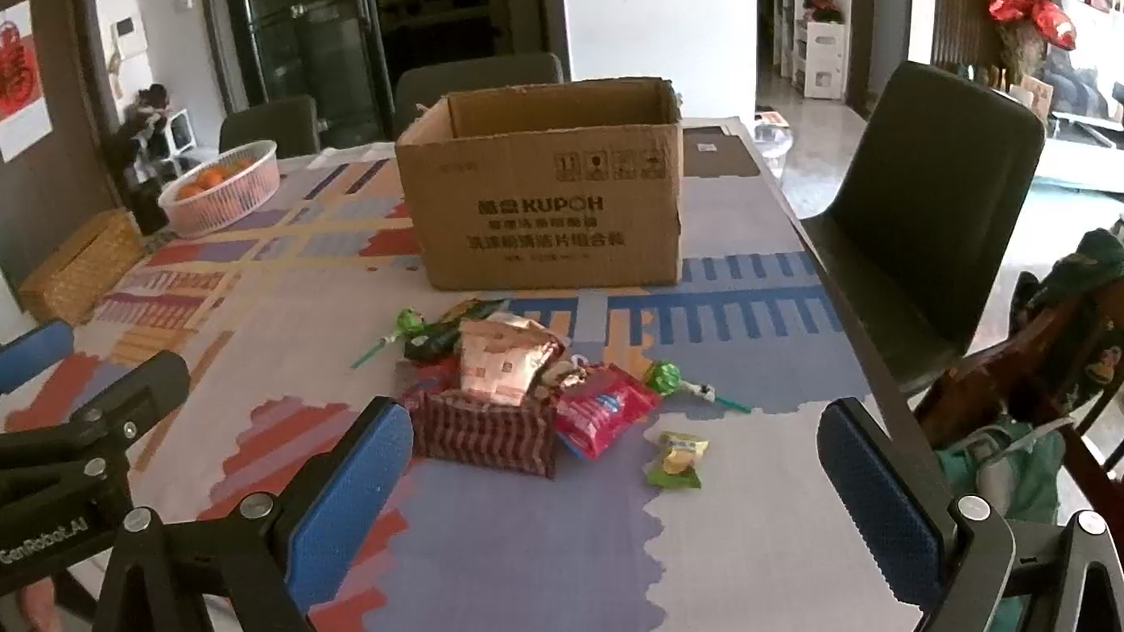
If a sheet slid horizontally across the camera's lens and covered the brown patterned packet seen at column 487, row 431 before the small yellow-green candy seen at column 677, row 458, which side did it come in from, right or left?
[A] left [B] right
[A] left

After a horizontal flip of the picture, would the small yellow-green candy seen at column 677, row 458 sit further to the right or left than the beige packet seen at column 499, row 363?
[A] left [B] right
[A] left

